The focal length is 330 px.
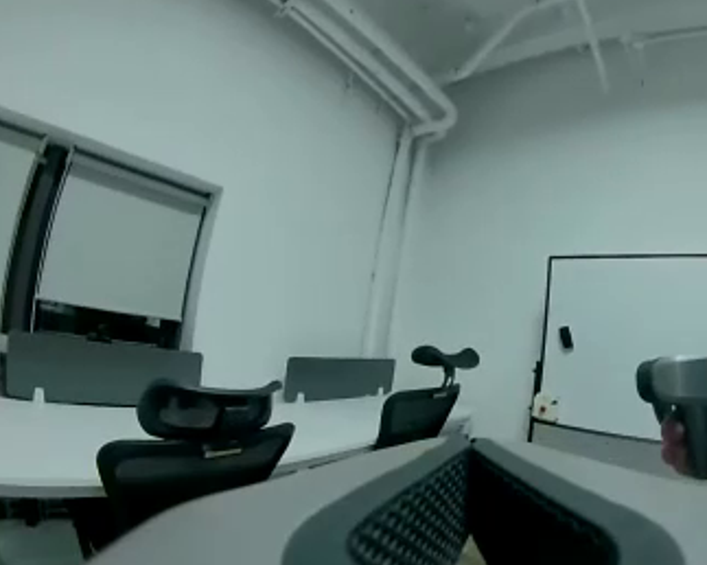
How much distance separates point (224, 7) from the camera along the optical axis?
1.545 metres

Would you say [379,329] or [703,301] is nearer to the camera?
[703,301]

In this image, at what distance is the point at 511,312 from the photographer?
1873mm

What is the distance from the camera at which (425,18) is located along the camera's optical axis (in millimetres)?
2183

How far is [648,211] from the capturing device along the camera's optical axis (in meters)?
1.326

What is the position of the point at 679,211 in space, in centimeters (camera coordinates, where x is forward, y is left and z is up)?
(119.4, -172.9, 40.6)

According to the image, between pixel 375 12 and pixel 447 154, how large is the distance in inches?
50.45

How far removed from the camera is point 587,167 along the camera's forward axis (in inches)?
64.41

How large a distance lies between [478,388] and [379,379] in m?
0.658

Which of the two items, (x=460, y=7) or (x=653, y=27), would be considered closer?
(x=653, y=27)

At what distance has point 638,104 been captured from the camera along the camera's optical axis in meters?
1.429

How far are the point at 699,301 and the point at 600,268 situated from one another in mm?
512

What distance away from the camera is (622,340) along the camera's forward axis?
1.184 meters

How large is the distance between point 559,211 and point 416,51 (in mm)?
1918

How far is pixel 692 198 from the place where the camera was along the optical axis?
114.2cm

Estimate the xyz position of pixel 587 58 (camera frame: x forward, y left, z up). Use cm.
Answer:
(173.8, -160.5, 172.9)

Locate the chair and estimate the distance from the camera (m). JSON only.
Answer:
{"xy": [195, 450], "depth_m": 0.739}

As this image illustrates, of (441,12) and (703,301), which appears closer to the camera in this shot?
(703,301)
